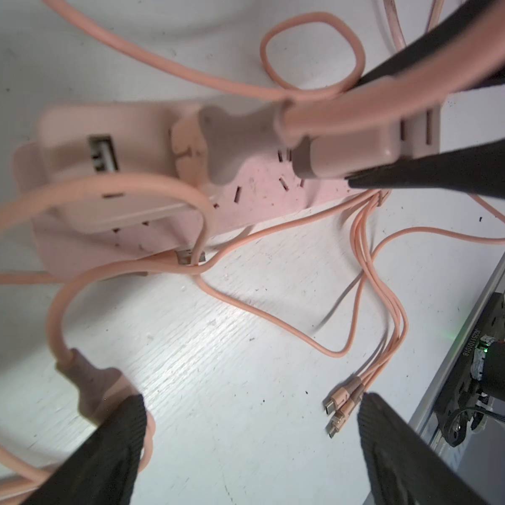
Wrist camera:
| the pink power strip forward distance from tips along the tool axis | 7 centimeters. |
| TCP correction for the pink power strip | 1 centimeter to the right, then 5 centimeters up. |
